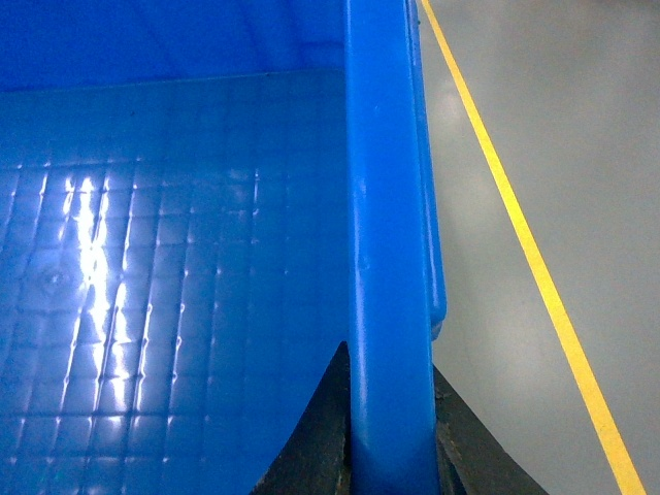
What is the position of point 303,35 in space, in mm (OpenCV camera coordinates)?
(-22, -146, 271)

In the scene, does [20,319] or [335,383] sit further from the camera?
[20,319]

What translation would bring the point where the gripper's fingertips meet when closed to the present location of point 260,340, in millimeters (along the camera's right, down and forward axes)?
(-53, 26, 137)

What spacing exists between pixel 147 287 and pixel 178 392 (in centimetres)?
6.8

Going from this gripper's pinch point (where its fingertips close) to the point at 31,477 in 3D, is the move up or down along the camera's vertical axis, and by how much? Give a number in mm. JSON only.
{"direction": "down", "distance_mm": 102}

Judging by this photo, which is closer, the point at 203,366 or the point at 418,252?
the point at 418,252

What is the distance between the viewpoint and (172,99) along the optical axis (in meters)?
0.298

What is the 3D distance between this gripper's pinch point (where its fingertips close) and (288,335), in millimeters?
145

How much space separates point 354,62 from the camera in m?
0.097

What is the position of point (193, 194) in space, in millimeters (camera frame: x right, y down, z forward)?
(-95, -41, 273)

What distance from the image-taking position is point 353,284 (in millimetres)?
81

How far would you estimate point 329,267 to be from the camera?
0.253 m

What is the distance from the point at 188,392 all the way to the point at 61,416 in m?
0.077

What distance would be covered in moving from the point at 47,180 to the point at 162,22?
137 mm

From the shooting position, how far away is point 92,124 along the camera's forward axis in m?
0.300

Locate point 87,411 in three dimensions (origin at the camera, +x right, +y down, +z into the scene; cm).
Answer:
(-14.5, 9.1, 23.8)

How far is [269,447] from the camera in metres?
0.225

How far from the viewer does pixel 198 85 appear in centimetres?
30.0

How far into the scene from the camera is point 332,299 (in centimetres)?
25.0

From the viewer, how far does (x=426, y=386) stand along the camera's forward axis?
73mm

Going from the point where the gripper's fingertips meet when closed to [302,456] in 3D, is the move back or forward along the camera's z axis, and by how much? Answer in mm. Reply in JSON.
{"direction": "back", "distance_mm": 37}

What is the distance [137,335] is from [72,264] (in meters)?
0.074

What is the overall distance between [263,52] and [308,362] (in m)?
0.209

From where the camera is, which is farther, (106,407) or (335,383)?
(106,407)

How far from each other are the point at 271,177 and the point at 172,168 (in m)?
0.069
